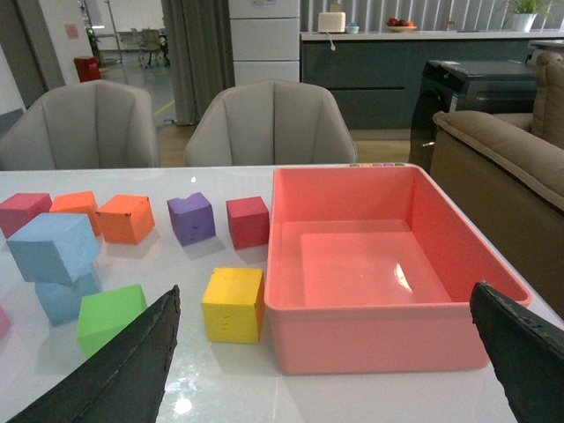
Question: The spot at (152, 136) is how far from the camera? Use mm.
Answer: About 1003 mm from the camera.

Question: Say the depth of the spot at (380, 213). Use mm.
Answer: Roughly 631 mm from the viewpoint.

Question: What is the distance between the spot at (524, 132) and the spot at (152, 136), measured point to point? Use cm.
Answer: About 122.4 cm, straight-line.

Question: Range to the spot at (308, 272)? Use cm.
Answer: 51.9 cm.

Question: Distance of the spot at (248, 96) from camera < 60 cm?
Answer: no

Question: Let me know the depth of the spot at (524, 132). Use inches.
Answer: Depth: 47.2 in.

